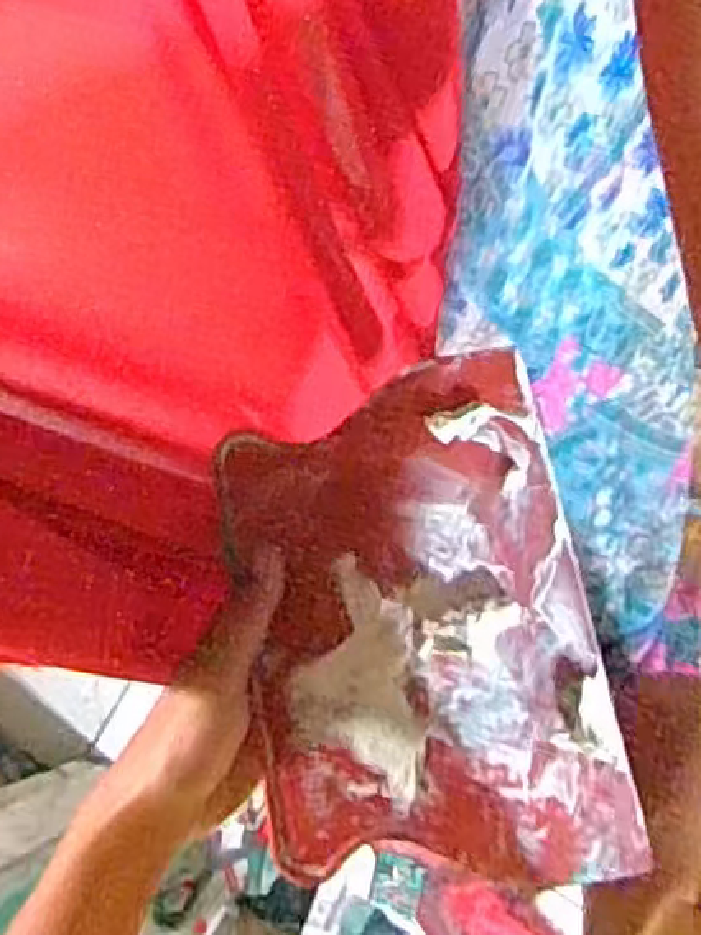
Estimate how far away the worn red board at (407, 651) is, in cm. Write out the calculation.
Edge pixels: (430, 359), (565, 886)
Actual span ≈ 22.5 cm
Span in pixels = √((565 − 430)² + (886 − 359)²) = 544 px
Focal length ≈ 1060 px
Depth = focal length × actual span ÷ span in pixels = 1060 × 22.5 ÷ 544 = 43.8 cm
